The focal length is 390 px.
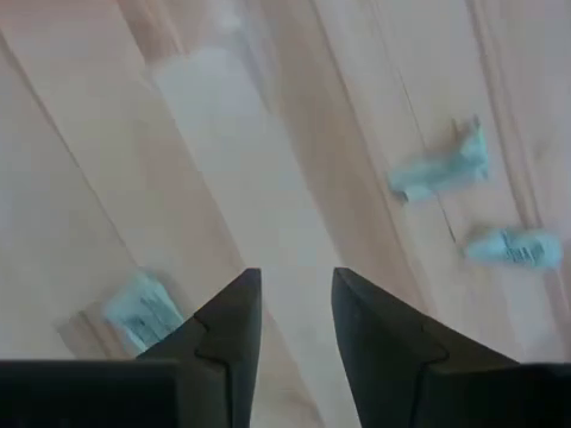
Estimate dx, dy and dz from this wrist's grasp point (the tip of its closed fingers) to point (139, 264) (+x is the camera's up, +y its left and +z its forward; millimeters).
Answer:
(-3, 69, 59)

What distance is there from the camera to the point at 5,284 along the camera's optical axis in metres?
0.15

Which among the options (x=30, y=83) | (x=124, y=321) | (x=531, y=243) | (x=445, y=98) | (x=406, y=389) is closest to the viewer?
(x=406, y=389)

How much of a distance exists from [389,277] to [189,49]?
0.497 feet

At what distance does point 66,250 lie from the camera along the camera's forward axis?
0.16m

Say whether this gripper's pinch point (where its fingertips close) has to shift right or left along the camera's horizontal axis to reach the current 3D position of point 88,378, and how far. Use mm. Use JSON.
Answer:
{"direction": "left", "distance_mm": 21}

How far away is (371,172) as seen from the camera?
0.649ft

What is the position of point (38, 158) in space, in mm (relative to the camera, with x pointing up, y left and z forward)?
(22, 100, 148)

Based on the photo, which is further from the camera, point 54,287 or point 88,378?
point 54,287

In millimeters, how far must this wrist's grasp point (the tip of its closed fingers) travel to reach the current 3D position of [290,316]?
95

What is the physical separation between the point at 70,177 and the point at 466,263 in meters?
0.21

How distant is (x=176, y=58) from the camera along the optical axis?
0.521 feet

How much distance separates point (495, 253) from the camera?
0.23m

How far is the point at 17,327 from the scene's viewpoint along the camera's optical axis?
157mm

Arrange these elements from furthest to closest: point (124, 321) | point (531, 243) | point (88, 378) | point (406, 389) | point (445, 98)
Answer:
point (531, 243) > point (445, 98) > point (124, 321) > point (406, 389) > point (88, 378)

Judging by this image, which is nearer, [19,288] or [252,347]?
[252,347]

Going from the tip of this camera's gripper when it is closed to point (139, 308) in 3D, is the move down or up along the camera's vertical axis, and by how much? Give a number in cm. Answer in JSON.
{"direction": "down", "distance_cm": 2.4}

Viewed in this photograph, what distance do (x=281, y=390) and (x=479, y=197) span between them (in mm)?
152

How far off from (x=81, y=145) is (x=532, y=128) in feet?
0.77

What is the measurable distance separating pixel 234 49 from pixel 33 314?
0.472 ft

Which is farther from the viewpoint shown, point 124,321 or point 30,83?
point 124,321

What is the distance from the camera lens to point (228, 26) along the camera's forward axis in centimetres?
16.3

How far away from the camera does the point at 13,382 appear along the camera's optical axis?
3.4 centimetres

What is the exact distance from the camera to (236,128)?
0.564 ft

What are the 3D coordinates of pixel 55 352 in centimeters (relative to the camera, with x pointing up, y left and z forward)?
(-6.2, 10.3, 16.3)

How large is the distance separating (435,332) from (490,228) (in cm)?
18.4

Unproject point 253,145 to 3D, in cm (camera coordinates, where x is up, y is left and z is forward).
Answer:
(3.1, 1.5, 17.6)
